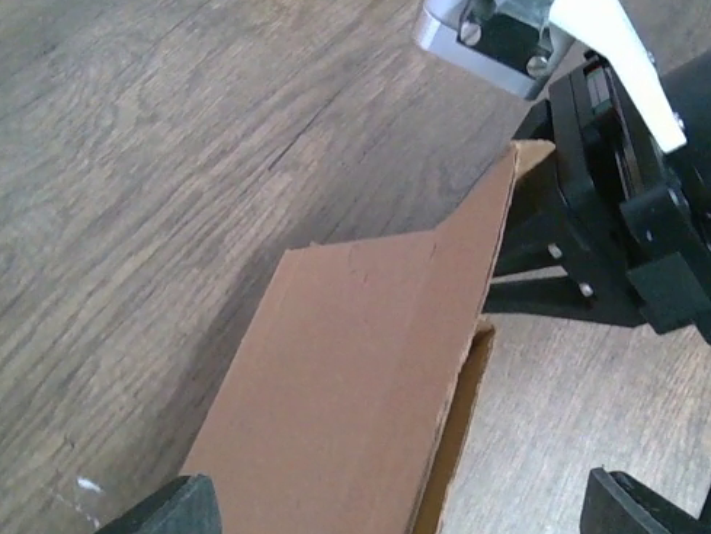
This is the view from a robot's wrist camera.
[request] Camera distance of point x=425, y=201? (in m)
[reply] approximately 0.340 meters
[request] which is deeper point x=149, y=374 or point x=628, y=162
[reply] point x=149, y=374
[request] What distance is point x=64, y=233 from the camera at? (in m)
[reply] approximately 0.316 meters
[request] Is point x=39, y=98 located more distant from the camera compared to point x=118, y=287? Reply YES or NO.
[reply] YES
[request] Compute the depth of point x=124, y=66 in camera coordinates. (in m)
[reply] approximately 0.366 meters
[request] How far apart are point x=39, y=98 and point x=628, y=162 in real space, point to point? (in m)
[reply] approximately 0.334 meters
